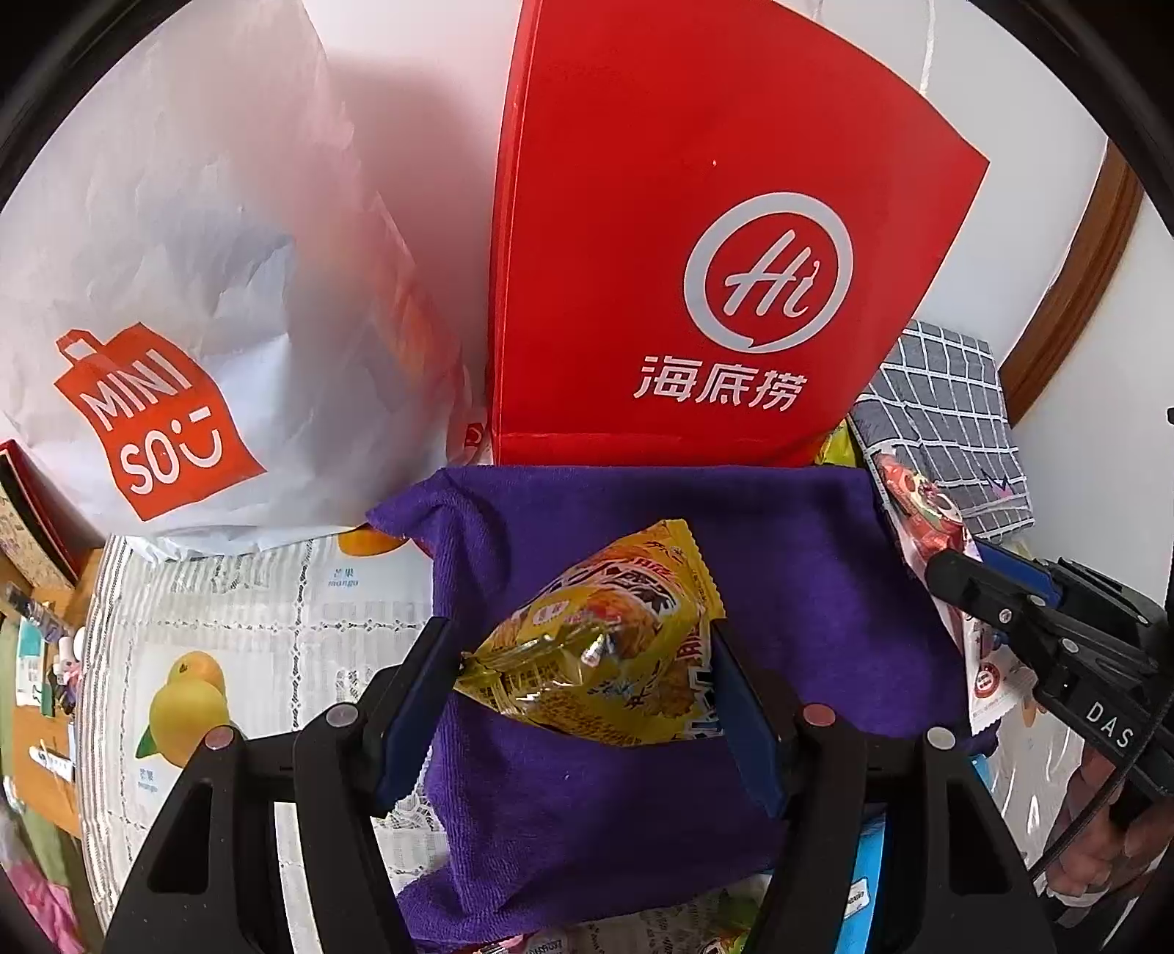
To grasp the yellow snack packet near (605, 657), what opening width is needed? Tell me briefly.
Around 5.4 cm, I'd say.
Give the depth of the yellow snack packet near (605, 657) relative to the camera. Tell me briefly.
9.1 cm or so.
Which is farther from the spot the photo was taken from, the red Haidilao bag near (727, 213) or the white Miniso bag near (226, 356)? Answer in a sentence.
The red Haidilao bag is more distant.
Distance between the purple towel near (560, 829) and the yellow snack packet near (605, 657) please
Tell me briefly.
12.3 cm
camera to the purple towel distance pls
Tell me briefly.
15.6 cm, roughly.
